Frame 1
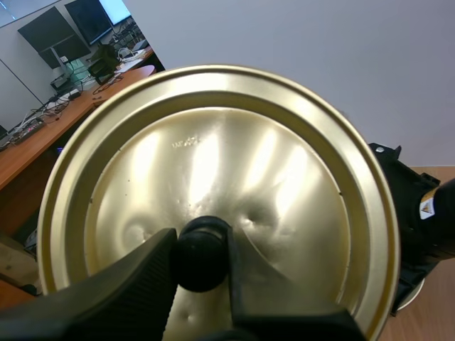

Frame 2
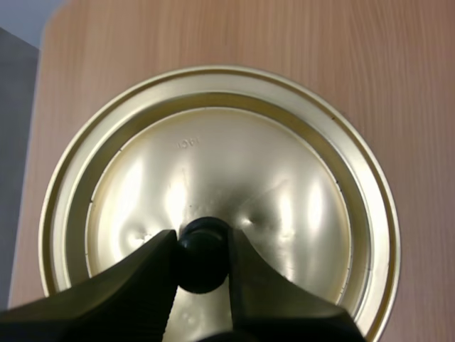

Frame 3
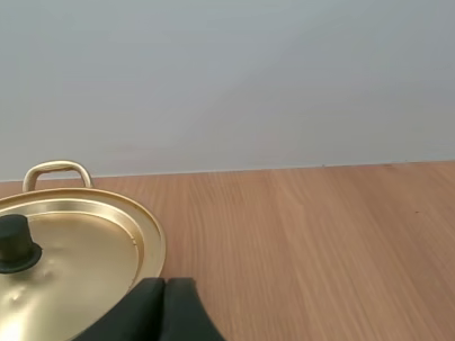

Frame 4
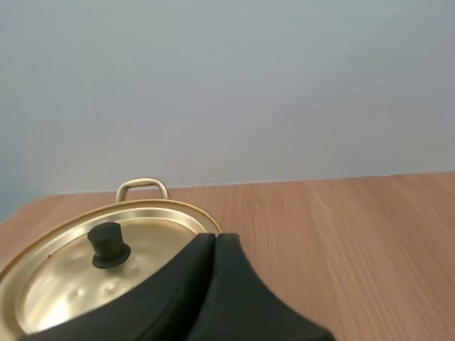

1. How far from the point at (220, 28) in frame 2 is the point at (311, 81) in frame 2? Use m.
0.104 m.
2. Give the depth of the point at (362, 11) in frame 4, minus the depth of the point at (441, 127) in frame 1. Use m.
-0.076 m.
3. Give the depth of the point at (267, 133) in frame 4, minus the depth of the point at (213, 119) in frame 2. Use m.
0.316 m.
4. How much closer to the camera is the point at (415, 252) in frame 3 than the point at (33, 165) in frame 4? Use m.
0.161 m.
